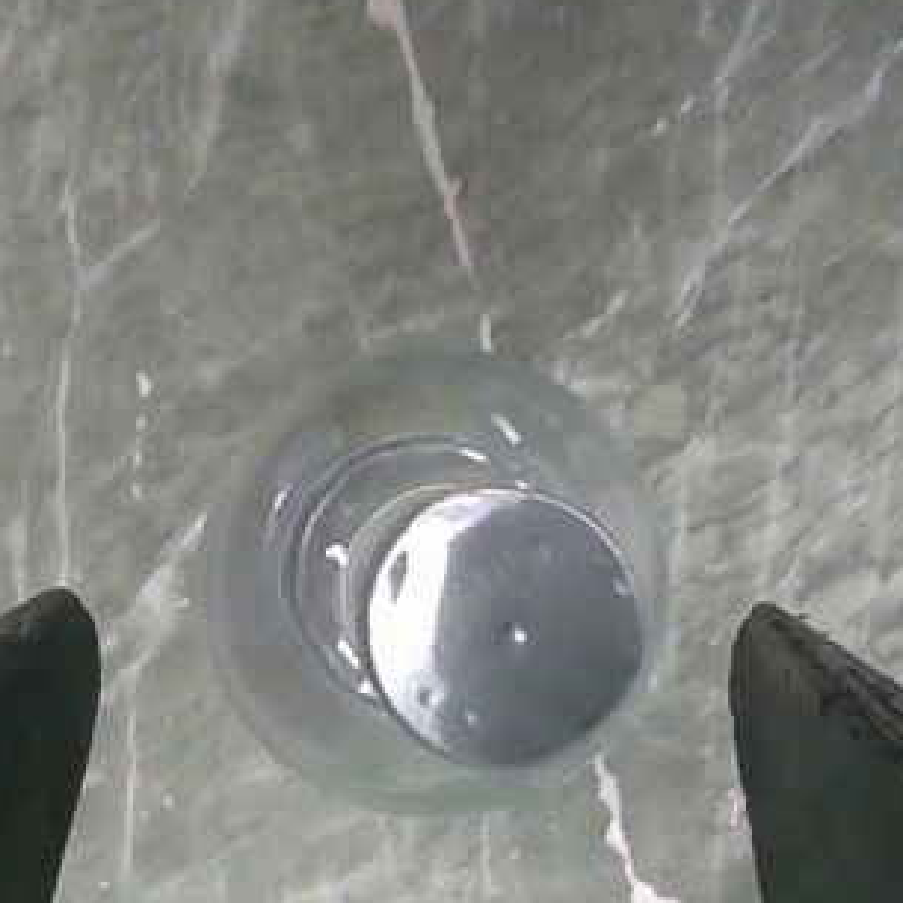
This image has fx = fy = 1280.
Give your best guess for how wide the silver cap near (498,611) is. ~3 cm
